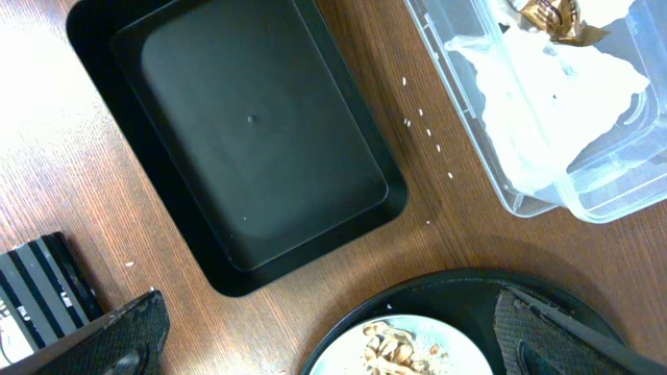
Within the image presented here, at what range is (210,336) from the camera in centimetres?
33.2

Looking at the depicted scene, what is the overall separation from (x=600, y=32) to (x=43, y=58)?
1.647ft

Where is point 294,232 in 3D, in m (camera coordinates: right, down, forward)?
(-0.038, 0.042, 0.324)

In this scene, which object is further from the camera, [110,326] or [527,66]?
[527,66]

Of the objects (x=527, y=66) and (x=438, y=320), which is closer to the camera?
(x=527, y=66)

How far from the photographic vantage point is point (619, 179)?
1.019ft

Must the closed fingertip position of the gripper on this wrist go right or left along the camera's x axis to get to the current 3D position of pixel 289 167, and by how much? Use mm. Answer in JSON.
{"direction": "left", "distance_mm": 41}

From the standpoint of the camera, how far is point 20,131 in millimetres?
308

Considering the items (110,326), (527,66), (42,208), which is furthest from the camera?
(42,208)

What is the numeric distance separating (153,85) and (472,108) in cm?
29.5

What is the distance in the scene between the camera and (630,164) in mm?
319

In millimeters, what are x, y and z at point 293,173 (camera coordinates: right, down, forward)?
(-38, -15, 318)

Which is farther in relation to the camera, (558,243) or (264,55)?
(558,243)

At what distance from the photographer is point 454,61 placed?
30.7 cm

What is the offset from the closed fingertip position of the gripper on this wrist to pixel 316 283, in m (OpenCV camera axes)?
(-0.017, 0.058, 0.235)

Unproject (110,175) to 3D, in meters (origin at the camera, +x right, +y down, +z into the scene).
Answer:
(-0.209, -0.013, 0.314)

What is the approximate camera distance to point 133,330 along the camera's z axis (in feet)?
0.260

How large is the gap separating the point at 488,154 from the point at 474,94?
2.28 inches

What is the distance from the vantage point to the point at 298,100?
0.312 meters

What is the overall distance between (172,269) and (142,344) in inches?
10.53

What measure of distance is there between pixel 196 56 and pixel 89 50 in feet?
0.279

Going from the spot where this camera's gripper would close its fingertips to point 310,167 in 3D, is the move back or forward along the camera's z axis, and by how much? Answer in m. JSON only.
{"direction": "forward", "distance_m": 0.223}

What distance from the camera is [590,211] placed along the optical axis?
228 mm

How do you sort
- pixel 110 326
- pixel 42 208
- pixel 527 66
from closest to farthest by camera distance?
pixel 110 326 → pixel 527 66 → pixel 42 208

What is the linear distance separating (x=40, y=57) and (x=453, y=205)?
1.329 ft

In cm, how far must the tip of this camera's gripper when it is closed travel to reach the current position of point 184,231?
23.4

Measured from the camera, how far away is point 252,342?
1.093ft
